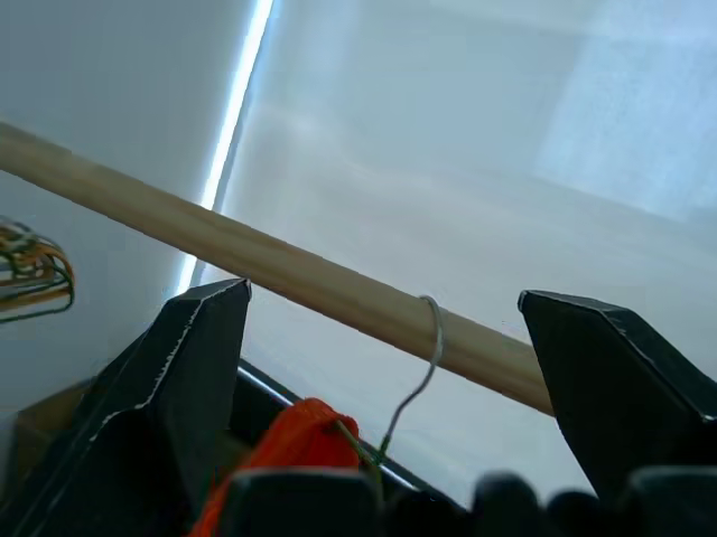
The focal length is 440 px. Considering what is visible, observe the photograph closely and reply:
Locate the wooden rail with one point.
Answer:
(313, 280)

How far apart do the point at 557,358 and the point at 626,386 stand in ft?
0.067

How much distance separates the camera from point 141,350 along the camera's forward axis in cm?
6.6

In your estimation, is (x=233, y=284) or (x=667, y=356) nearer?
(x=667, y=356)

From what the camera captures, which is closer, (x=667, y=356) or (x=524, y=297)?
(x=667, y=356)

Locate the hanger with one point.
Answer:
[438,338]

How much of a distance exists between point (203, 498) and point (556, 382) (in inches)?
2.75

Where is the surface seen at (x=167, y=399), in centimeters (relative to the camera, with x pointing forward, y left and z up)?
(6.1, 2.6, -1.8)

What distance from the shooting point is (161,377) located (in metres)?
0.062

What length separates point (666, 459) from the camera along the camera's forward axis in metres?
0.063

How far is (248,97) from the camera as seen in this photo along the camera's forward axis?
1.009 metres

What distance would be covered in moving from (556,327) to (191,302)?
0.072 meters

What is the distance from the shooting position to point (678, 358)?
0.067 m

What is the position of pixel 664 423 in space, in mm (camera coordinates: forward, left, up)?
(63, -45, -23)

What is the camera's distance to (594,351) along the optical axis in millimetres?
77

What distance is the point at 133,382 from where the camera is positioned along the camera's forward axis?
0.061 meters

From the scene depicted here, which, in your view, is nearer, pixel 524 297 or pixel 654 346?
pixel 654 346

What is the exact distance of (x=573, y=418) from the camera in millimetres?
82
